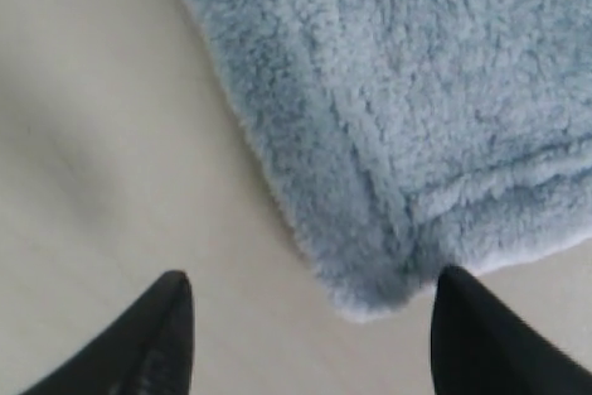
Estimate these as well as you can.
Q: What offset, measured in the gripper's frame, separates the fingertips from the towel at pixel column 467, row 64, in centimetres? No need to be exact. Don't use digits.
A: Right: three centimetres, up: five centimetres, forward: one centimetre.
